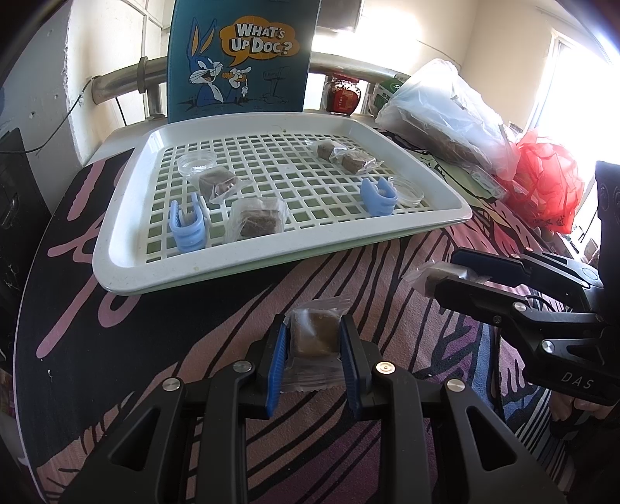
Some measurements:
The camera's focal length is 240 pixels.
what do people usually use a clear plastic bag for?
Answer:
it's normally used for carrying or storing things.
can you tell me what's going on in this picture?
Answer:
a gripper is holding a small brown item in clear wrapping over a patterned cloth, with a white tray of similar items and plastic bags behind it.
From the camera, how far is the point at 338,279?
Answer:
Approximately 16.1 cm.
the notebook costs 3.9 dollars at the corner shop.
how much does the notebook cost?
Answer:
the notebook costs 3.9 dollars.
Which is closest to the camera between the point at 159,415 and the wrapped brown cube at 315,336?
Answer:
That would be the point at 159,415.
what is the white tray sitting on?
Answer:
the tray is on a table covered with a dark patterned cloth.
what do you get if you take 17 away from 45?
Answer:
you get 28
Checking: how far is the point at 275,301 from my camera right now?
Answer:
Around 14.2 cm.
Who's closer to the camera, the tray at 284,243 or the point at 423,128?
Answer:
The nearer one is the tray at 284,243.
